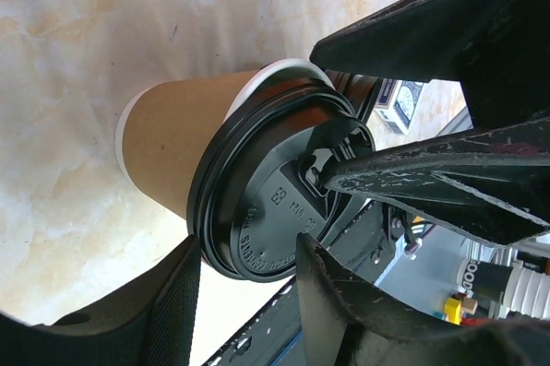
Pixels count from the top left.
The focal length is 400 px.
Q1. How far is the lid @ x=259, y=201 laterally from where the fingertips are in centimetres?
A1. Best guess: 0.4 cm to the right.

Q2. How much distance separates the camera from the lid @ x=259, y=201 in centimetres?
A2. 14.1 cm from the camera.

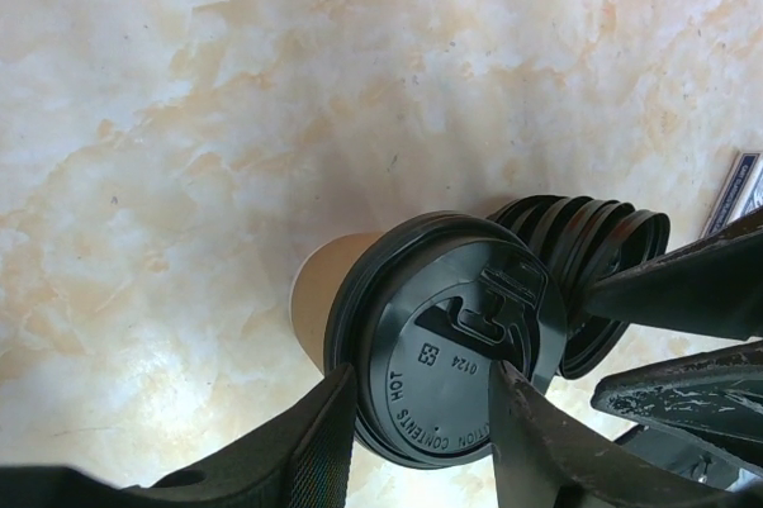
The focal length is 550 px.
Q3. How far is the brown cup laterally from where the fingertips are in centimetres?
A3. Best guess: 4.0 cm to the left.

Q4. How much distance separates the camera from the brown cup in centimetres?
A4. 22.6 cm from the camera.

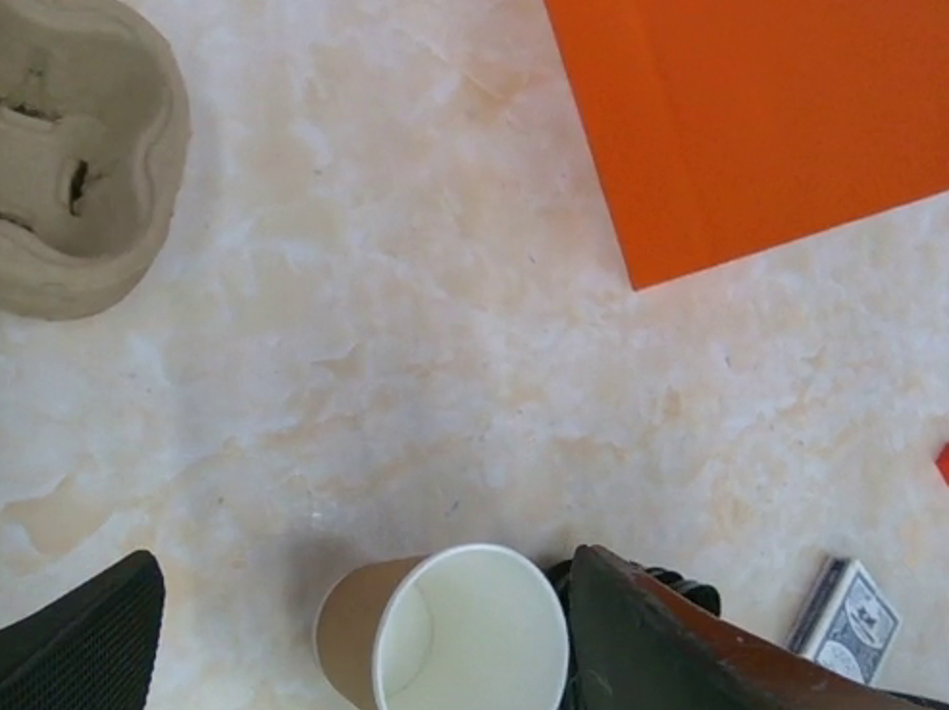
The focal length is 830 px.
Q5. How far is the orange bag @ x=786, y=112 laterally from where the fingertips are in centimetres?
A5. Best guess: 19.1 cm to the right.

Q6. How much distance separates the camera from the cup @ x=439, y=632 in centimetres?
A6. 40.2 cm from the camera.

